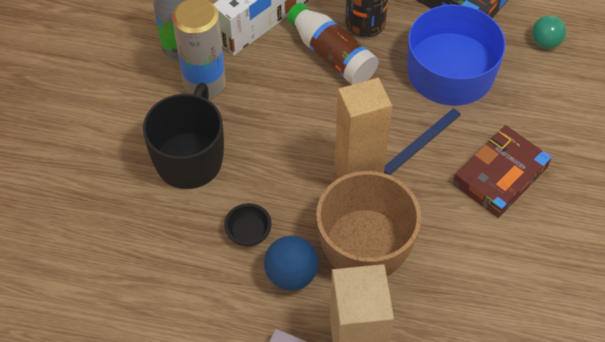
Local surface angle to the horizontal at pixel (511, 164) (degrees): 0 deg
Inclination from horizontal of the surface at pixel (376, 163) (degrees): 90 deg
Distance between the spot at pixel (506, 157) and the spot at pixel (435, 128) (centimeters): 9.6 cm
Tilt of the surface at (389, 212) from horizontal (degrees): 76 deg
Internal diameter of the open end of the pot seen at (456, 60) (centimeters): 11.5 cm
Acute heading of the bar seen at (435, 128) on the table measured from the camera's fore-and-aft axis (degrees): 47 deg
